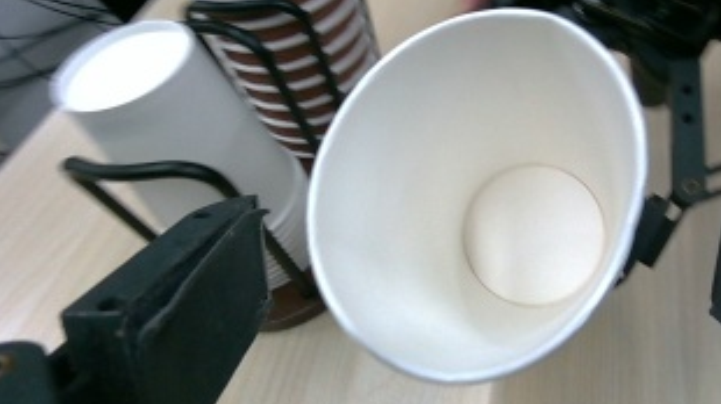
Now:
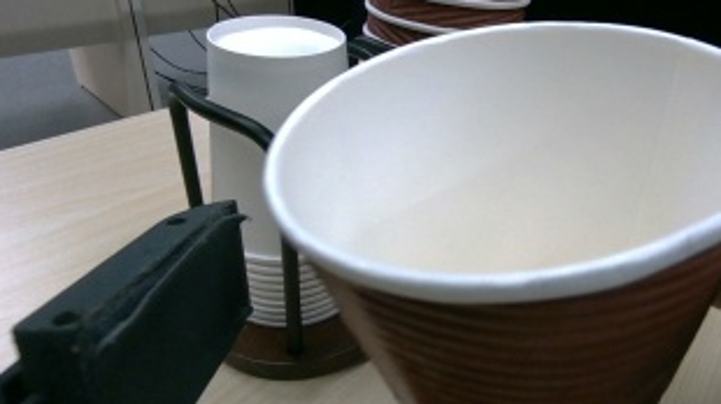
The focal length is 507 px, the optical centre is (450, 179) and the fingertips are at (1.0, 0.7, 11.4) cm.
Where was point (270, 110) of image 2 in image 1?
[173, 141]
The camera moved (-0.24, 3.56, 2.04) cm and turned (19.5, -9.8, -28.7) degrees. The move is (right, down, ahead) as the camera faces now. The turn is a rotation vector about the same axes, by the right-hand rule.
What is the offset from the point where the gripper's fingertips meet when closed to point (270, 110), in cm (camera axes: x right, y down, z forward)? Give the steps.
In image 1: (173, 141)
Lens distortion: small
With the camera's turn undone = (173, 141) rotated by (-19.5, 9.8, 28.7) degrees = (283, 206)
Parallax in y = 206 - 110 = 96 px
Pixels from centre = 206 - 179 = 27 px
Depth = (focal length × move down - pixels from centre × move ahead) / parallax = (507 × 3.56 - 27 × 2.04) / 96 = (1804.92 - 55.08) / 96 = 1749.84 / 96 = 18.2 cm
Right of the camera = (x - centre x) × depth / focal length = (270 - 450) × 18.2 / 507 = -6.5 cm
Down from the camera = (y - centre y) × depth / focal length = (110 - 179) × 18.2 / 507 = -2.5 cm
Offset = (right, down, depth) - fingertips = (-6.5, -2.5, 18.2) - (1.0, 0.7, 11.4) = (-7.5, -3.2, 6.8) cm
Between the fingers? no
